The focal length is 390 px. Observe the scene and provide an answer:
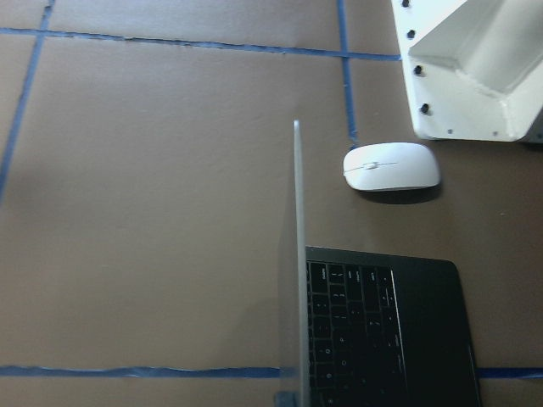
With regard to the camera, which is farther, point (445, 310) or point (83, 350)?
point (445, 310)

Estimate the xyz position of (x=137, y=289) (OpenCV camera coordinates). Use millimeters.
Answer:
(-138, 86, 404)

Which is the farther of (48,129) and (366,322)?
(48,129)

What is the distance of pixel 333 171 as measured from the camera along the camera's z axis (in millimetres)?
467

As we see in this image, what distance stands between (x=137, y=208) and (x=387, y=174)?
0.281 m

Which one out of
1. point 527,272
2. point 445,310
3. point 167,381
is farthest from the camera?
point 527,272

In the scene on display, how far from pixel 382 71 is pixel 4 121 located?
46.8 cm

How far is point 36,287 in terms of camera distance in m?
0.397

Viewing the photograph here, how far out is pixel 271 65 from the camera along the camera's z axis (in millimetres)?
514

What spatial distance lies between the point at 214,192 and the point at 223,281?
3.95 inches

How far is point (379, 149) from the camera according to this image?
46.0 cm

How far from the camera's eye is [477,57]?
498 millimetres

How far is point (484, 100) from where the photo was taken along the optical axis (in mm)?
504

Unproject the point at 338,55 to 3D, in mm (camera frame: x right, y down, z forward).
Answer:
(90, -201, 527)

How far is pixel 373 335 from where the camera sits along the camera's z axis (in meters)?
0.388

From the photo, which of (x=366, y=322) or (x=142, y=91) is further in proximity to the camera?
(x=142, y=91)

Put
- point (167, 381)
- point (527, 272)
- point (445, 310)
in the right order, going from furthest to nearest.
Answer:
1. point (527, 272)
2. point (445, 310)
3. point (167, 381)

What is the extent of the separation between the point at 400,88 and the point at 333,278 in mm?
273

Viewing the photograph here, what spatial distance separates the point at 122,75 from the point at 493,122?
0.467m

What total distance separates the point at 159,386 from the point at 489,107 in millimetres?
502

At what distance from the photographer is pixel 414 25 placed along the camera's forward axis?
0.537 m

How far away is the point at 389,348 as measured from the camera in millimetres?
385

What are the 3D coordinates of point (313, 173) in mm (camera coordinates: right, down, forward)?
(49, -38, 464)
